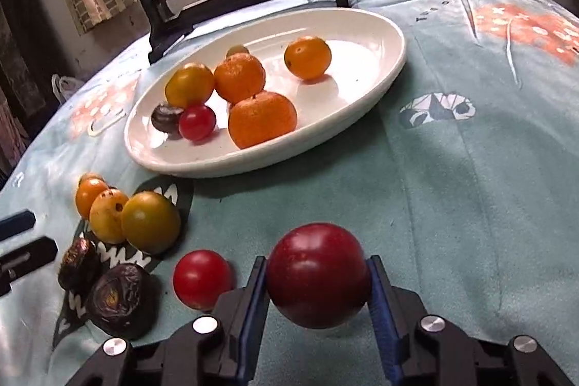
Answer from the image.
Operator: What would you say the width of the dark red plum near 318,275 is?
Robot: 0.035 meters, roughly.
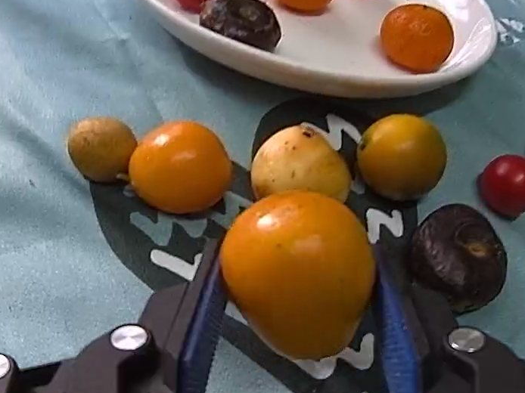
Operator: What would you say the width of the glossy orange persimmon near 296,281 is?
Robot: 0.036 meters, roughly.
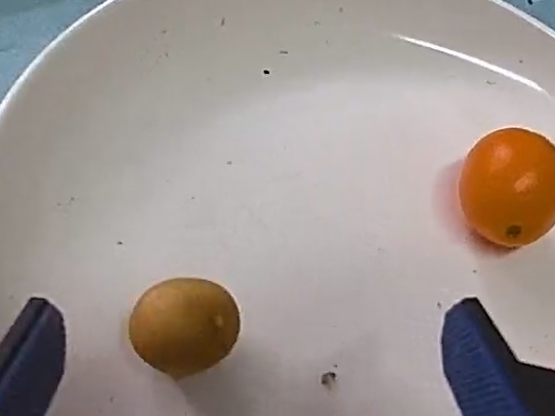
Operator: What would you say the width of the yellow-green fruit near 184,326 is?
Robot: 0.028 meters, roughly.
